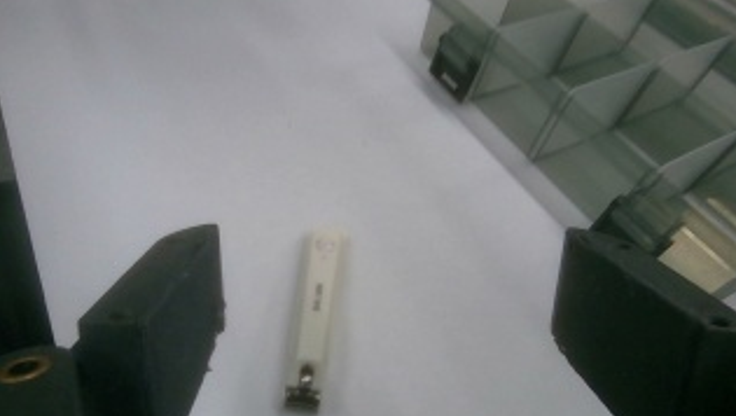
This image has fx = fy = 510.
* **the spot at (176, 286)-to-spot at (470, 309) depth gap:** 11.9 cm
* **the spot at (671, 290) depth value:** 7.7 cm
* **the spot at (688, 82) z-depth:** 28.8 cm
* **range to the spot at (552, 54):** 28.2 cm
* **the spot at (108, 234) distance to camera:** 18.6 cm
